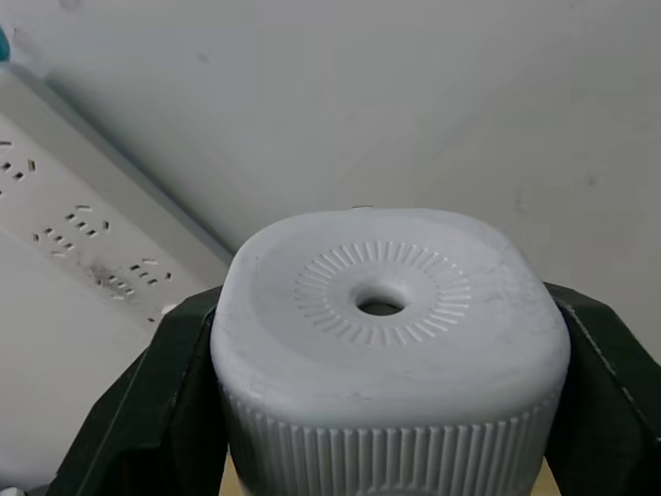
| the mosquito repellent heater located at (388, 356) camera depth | 7 centimeters. |
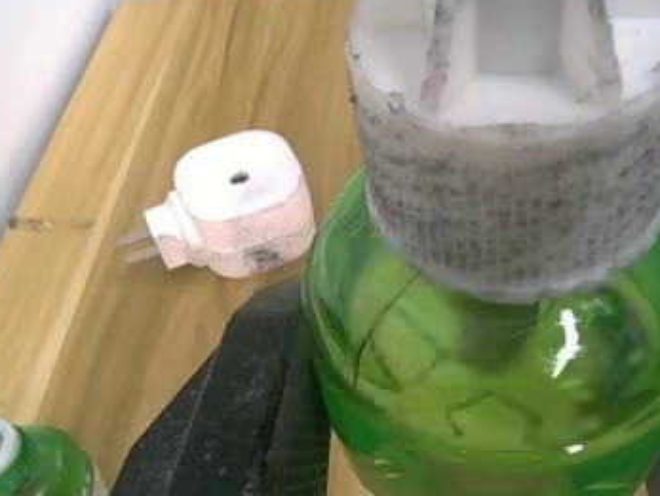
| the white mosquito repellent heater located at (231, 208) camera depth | 33 centimeters. |
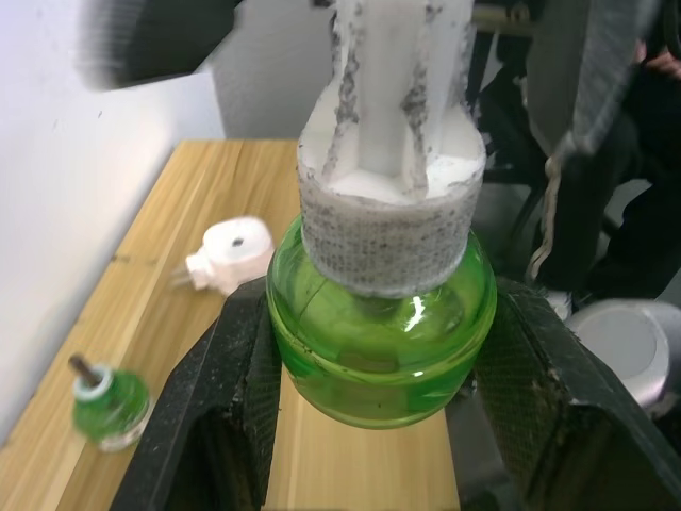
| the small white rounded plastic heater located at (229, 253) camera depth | 33 centimeters. |
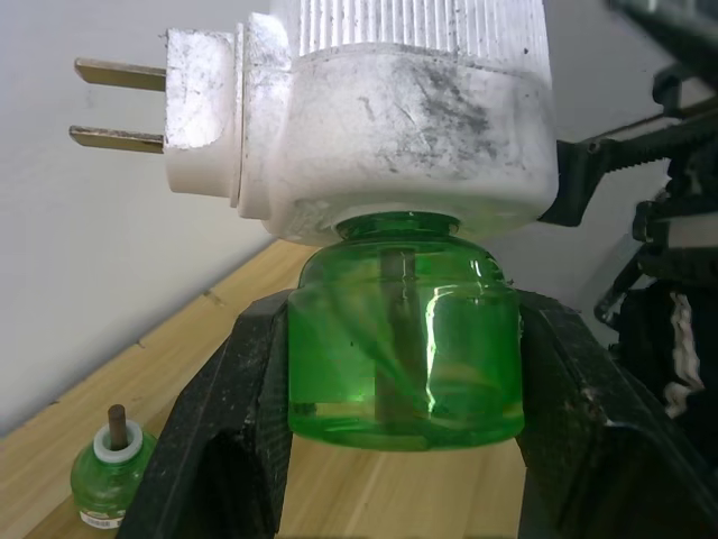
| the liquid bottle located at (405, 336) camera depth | 7 centimeters. |
